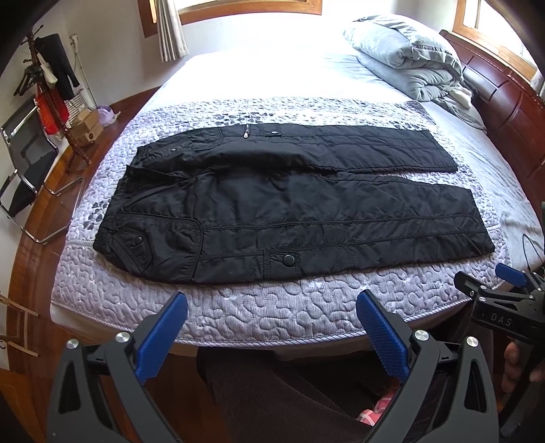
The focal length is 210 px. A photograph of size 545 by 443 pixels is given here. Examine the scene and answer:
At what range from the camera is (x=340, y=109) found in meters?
0.665

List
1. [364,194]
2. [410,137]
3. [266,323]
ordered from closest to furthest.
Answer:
[266,323], [364,194], [410,137]

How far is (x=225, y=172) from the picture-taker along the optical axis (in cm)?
41.6

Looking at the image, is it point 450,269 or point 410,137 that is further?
point 410,137

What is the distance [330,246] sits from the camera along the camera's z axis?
343 mm

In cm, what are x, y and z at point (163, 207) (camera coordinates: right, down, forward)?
(-20.1, -4.5, 35.1)

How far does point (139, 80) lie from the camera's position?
1.613 meters

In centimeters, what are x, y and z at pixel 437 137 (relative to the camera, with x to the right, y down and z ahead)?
(67.0, -37.8, 58.0)

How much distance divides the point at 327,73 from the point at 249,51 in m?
0.715

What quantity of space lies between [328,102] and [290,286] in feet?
2.395

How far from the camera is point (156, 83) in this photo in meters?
1.727

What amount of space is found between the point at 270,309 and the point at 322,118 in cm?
61.3

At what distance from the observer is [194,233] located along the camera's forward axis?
0.335 m

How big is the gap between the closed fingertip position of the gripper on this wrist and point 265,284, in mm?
201

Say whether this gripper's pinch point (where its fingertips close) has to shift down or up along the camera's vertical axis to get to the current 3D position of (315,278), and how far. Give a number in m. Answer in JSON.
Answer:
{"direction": "down", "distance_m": 0.041}

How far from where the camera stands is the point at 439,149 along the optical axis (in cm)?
48.9

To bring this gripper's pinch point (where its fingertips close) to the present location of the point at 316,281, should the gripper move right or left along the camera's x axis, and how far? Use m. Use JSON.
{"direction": "right", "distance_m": 0.072}

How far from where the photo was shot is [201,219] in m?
0.349

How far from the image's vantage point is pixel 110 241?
32.3cm

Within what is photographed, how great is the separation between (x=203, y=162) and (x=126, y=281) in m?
0.291

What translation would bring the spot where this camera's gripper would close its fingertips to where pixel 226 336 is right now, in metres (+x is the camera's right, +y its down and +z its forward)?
(-0.070, 0.127, 0.160)

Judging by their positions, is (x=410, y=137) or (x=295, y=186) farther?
(x=410, y=137)

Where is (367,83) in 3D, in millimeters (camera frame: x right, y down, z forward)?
(524, -803, 844)

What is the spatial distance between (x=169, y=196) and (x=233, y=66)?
3.635 ft

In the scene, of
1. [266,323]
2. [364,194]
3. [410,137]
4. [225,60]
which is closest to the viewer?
[266,323]

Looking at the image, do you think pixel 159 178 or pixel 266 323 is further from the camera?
pixel 159 178

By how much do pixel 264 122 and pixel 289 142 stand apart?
0.583 feet
